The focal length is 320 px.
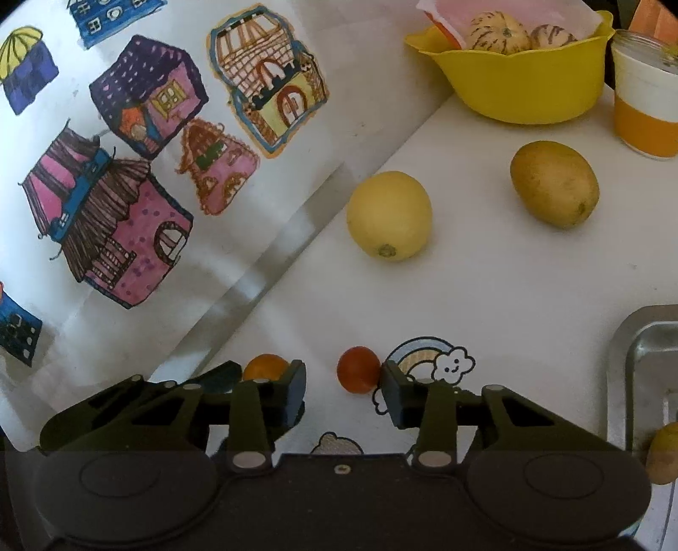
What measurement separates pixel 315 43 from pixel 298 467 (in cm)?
25.5

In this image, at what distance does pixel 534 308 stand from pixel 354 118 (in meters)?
0.203

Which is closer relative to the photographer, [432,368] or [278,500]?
[278,500]

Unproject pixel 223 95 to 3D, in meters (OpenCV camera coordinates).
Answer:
(-0.072, -0.118, 0.154)

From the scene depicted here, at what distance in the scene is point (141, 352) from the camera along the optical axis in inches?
6.98

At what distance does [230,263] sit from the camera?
0.200 meters

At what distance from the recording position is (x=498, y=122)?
25.5 centimetres

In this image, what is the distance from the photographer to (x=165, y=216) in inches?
6.30

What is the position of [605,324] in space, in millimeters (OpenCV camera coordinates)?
(144, 17, 128)

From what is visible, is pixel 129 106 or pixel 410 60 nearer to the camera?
pixel 129 106

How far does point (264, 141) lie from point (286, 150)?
0.020m

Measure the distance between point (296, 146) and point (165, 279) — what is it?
0.128 meters

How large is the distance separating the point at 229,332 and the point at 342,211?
136 mm

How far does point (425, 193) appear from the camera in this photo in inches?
7.30

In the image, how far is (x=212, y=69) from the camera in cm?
14.3

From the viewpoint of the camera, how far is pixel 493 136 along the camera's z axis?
0.807 feet

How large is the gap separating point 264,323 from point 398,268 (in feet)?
0.342

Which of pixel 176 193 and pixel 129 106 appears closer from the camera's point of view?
pixel 129 106

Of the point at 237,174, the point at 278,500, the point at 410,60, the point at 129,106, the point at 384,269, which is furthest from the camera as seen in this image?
the point at 410,60

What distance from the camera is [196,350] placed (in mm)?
221

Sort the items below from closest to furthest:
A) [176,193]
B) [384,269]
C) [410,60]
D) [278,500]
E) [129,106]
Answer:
[278,500] → [129,106] → [176,193] → [384,269] → [410,60]

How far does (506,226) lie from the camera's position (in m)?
0.191

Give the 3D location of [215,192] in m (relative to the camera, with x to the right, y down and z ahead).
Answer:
(-0.076, -0.060, 0.174)
